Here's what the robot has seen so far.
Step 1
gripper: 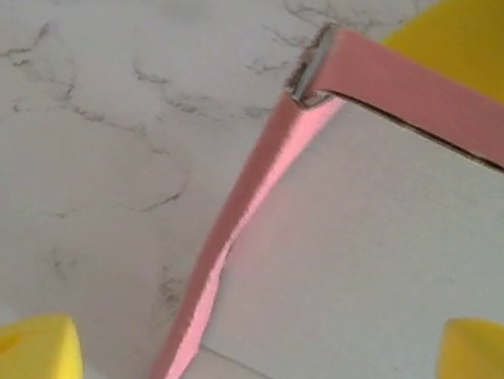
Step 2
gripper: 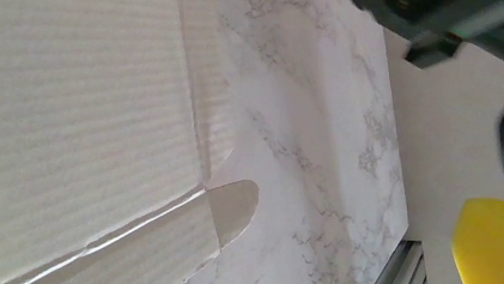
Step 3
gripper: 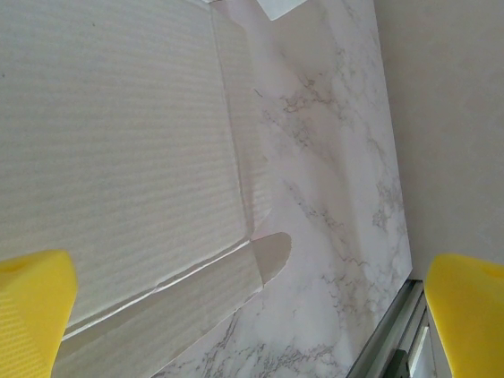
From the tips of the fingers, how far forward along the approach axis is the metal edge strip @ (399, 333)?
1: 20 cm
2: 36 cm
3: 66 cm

1

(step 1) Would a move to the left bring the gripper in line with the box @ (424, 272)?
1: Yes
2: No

2

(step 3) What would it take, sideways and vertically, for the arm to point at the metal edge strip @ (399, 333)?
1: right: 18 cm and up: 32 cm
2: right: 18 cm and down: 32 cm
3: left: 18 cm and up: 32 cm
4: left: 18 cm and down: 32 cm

2

